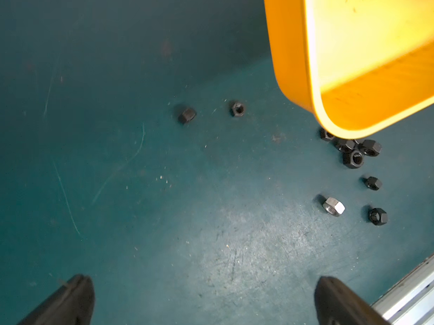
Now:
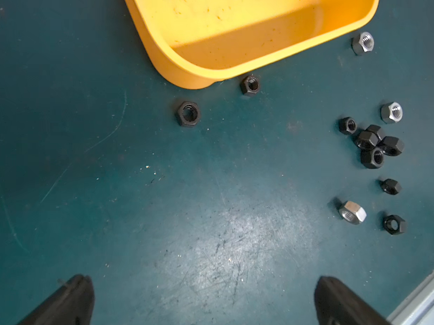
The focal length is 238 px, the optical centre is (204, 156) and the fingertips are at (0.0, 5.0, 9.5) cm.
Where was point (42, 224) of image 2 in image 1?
[92, 220]
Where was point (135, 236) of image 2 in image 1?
[155, 227]
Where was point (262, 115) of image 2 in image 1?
[250, 131]
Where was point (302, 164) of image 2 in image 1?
[287, 168]
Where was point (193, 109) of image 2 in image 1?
[193, 131]
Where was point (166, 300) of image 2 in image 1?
[179, 275]
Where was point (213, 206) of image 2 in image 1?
[212, 204]
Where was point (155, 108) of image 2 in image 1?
[165, 134]
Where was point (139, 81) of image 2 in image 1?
[153, 116]
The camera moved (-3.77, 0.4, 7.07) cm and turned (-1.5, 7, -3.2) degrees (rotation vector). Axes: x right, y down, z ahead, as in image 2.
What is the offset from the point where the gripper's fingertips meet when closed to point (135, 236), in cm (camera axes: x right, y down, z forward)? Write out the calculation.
Match in image 1: (155, 227)
Lens distortion: small
Corrected for the turn = (155, 227) rotated by (1.5, -7, 3.2) degrees = (120, 219)
Shift in y = 219 − 236 = -17 px
Pixels from centre = 219 − 156 = 63 px
Depth = (focal length × move down − pixels from centre × move ahead) ÷ shift = (238 × 0.4 − 63 × 7.07) ÷ (-17) = (95.2 − 445.41) ÷ (-17) = -350.21 ÷ (-17) = 20.6 cm
Right of the camera ≈ -6.0 cm
Down from the camera ≈ 6.5 cm
Offset = (right, down, depth) − fingertips = (-6.0, 6.5, 20.6) − (0.0, 5.0, 9.5) = (-6.0, 1.5, 11.1) cm
Between the fingers? no
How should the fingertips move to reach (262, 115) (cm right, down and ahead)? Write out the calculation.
Match in image 1: (250, 131)
Lens distortion: small
Corrected for the turn = (250, 131) rotated by (1.5, -7, 3.2) degrees = (222, 127)
Shift in x = 222 − 262 = -40 px
Pixels from centre = 222 − 204 = 18 px
Depth = (focal length × move right − pixels from centre × move ahead) ÷ shift = (238 × (-3.77) − 18 × 7.07) ÷ (-40) = (-897.26 − 127.26) ÷ (-40) = -1024.52 ÷ (-40) = 25.6 cm
Right of the camera ≈ 6.2 cm
Down from the camera ≈ -4.1 cm
Offset = (right, down, depth) − fingertips = (6.2, -4.1, 25.6) − (0.0, 5.0, 9.5) = (6.2, -9.1, 16.1) cm
Between the fingers? no
